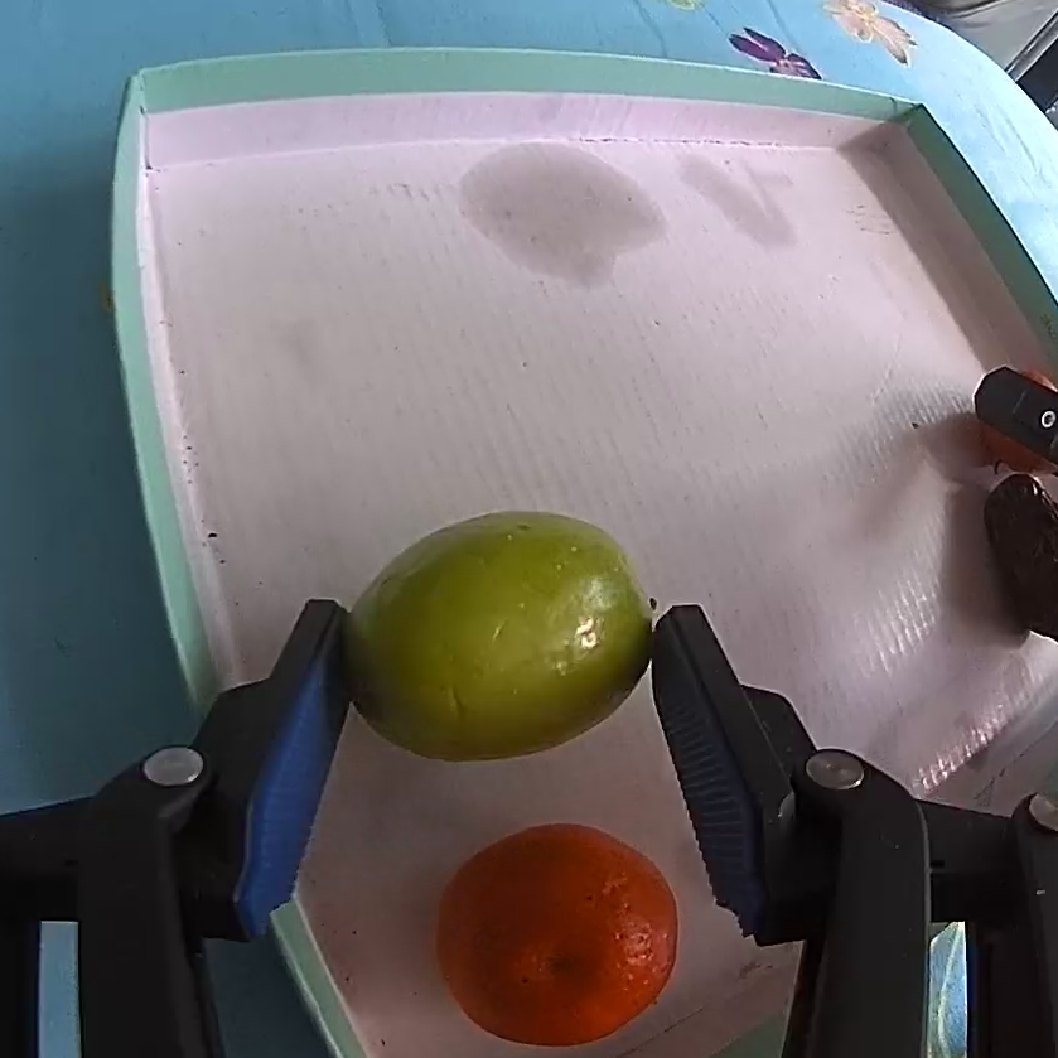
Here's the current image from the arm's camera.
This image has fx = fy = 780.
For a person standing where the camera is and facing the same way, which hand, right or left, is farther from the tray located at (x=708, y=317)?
left
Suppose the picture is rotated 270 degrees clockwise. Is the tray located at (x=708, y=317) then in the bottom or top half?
top
